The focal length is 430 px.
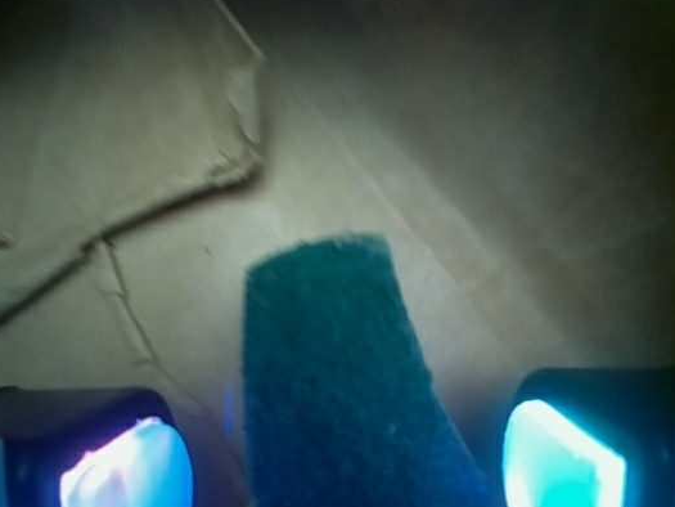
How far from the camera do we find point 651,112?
0.070 m

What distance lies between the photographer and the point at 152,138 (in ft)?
0.304

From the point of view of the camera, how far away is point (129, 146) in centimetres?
9.2

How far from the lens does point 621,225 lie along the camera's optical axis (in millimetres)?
83

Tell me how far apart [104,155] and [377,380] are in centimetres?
7.7

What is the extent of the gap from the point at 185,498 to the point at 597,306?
95mm

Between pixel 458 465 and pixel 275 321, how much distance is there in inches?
1.41

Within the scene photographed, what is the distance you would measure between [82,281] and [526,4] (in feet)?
0.339

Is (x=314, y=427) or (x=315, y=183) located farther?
(x=315, y=183)

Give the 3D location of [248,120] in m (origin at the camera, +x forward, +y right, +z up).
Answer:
(0.079, -0.017, 0.025)

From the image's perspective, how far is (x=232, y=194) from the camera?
94 mm

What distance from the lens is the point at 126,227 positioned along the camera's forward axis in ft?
0.300

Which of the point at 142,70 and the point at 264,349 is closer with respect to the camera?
the point at 264,349

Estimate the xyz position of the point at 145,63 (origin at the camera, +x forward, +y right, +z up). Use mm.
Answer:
(95, -44, 44)

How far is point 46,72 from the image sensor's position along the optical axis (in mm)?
95

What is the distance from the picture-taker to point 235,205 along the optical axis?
94 mm

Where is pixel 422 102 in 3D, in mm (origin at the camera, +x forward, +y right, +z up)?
(95, 19, 33)

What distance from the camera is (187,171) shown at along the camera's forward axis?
0.298ft

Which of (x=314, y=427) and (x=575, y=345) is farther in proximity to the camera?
(x=575, y=345)

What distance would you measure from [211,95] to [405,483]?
8.4cm
